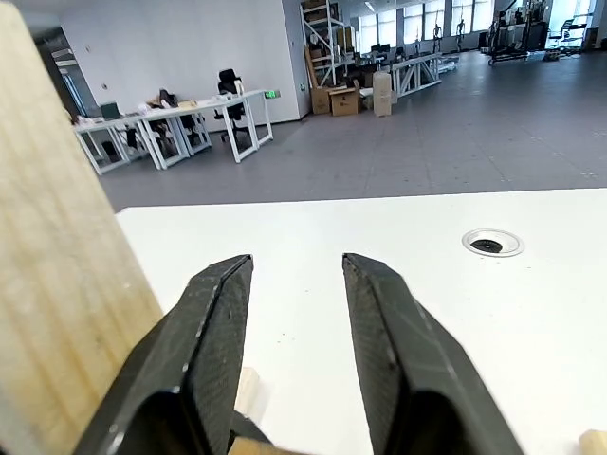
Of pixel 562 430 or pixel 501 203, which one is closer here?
pixel 562 430

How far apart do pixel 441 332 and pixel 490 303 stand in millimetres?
244

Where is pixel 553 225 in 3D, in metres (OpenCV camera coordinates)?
(0.283, -0.024, 0.321)

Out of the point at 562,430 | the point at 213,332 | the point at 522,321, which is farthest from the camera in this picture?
the point at 522,321

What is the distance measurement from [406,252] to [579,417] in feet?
0.628

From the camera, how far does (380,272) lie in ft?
0.247

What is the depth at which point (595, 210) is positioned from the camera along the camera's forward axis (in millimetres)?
326

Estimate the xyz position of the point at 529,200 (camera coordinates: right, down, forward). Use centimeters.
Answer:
(29.5, -5.9, 37.0)

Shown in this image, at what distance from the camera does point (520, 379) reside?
20.2 centimetres

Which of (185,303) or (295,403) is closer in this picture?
(185,303)

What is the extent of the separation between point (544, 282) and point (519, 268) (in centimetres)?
2.3

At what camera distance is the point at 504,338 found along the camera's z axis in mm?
229

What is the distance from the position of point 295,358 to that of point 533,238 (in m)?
0.283

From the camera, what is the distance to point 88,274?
81mm

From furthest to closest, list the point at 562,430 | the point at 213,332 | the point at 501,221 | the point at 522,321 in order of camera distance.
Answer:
the point at 501,221, the point at 522,321, the point at 562,430, the point at 213,332

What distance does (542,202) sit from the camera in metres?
0.361

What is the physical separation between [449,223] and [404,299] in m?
0.339

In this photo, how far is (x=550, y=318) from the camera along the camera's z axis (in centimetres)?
23.5

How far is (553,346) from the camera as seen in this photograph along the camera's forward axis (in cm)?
21.6

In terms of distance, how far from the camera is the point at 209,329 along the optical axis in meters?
0.061

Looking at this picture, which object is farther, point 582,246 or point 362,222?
point 362,222

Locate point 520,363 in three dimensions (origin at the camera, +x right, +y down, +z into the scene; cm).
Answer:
(16.2, 8.6, 21.1)

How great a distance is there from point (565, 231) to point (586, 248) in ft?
0.102
